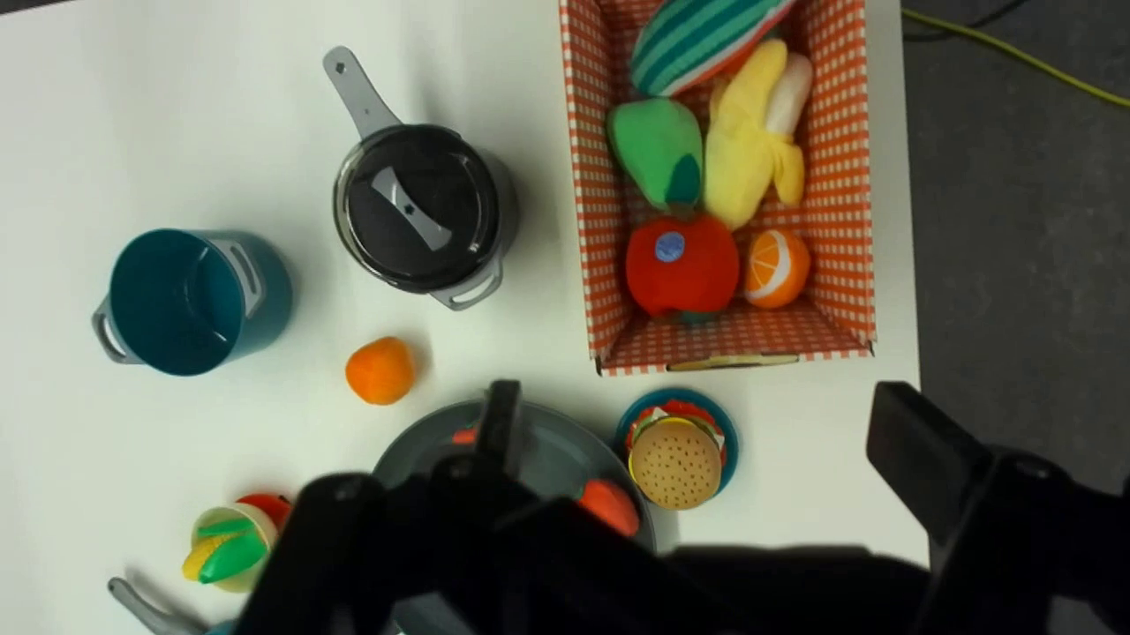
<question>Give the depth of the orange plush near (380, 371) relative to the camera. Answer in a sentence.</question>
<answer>The z-distance from the camera to the orange plush near (380, 371) is 20.6 in.</answer>
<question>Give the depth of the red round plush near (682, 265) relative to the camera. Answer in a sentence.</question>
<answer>The z-distance from the camera to the red round plush near (682, 265) is 17.3 in.</answer>
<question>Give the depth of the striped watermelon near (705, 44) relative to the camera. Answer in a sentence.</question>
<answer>The z-distance from the camera to the striped watermelon near (705, 44) is 15.2 in.</answer>
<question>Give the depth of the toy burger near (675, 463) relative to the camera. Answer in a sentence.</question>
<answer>The z-distance from the camera to the toy burger near (675, 463) is 18.9 in.</answer>
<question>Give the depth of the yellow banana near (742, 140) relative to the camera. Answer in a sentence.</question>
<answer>The z-distance from the camera to the yellow banana near (742, 140) is 17.0 in.</answer>
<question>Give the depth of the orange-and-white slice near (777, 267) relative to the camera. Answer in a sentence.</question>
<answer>The z-distance from the camera to the orange-and-white slice near (777, 267) is 18.0 in.</answer>
